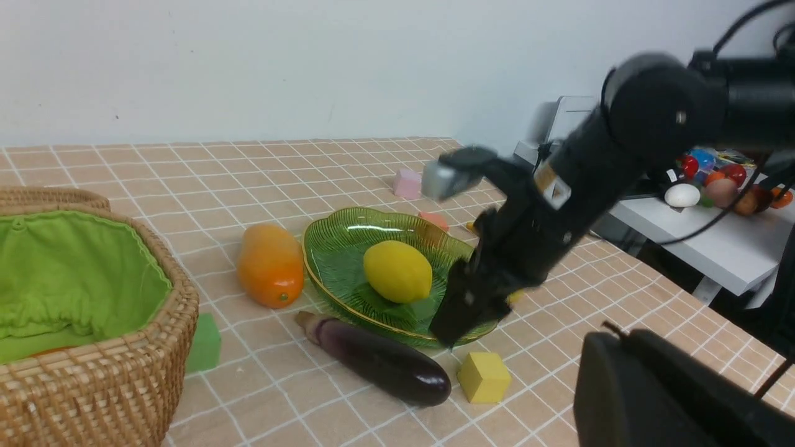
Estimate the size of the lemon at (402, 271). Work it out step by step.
Physical size: about 8.0 cm
Edges: (364, 271), (431, 271)
Size in pixels = 431 - 364 = 67 px
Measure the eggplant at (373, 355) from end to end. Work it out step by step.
Physical size: about 17.7 cm
Edges: (297, 313), (448, 397)
Size in pixels = sqrt((448 - 297)^2 + (397 - 313)^2) = 173 px
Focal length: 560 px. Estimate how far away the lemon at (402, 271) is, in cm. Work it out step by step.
Distance = focal length * physical size / size in pixels = 560 * 8.0 / 67 = 66.9 cm
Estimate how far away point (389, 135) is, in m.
1.172
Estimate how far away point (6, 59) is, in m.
0.659
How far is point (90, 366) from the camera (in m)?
0.315
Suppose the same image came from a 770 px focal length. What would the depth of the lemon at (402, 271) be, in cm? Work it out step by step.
Distance = focal length * physical size / size in pixels = 770 * 8.0 / 67 = 91.9 cm
